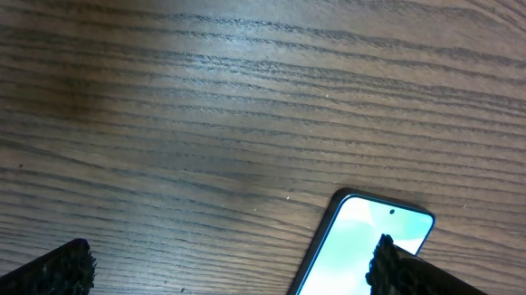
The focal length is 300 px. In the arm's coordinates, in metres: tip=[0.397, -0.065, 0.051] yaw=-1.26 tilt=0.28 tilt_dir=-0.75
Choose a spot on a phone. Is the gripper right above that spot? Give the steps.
Phone: pixel (329, 290)
Going straight down, the gripper lands at: (206, 184)
Gap right in the image ≈ 0.077 m
Gap up in the image ≈ -0.081 m
Image right, in the arm's axes = (cos(yaw), sin(yaw)) = (cos(-1.26), sin(-1.26)) = (0.306, -0.952)
Image up, in the arm's axes = (-sin(yaw), cos(yaw)) = (0.952, 0.306)
Move = gap right × image right + gap up × image up = 0.077 × (0.306, -0.952) + (-0.081) × (0.952, 0.306) = (-0.054, -0.098) m
Goal = tip + move = (0.397, -0.065) + (-0.054, -0.098) = (0.343, -0.163) m
Length of the move = √((-0.054)² + (-0.098)²) = 0.112 m
Lined up (within 0.02 m)? 0.112 ≥ 0.02, so no
